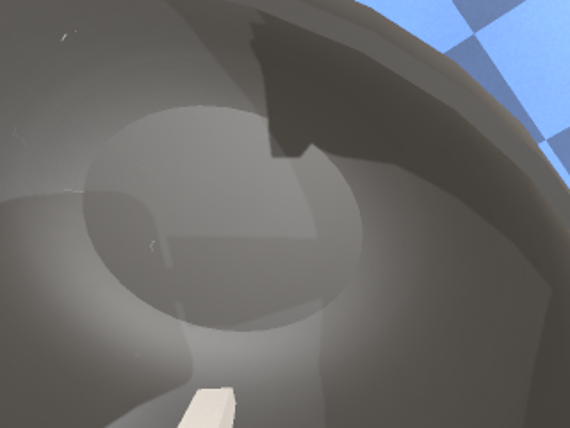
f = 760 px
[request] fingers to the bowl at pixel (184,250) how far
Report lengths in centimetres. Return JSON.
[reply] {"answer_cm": 8.5}
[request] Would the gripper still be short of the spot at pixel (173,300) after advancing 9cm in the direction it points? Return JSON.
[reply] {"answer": false}
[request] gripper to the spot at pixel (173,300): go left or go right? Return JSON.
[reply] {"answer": "left"}
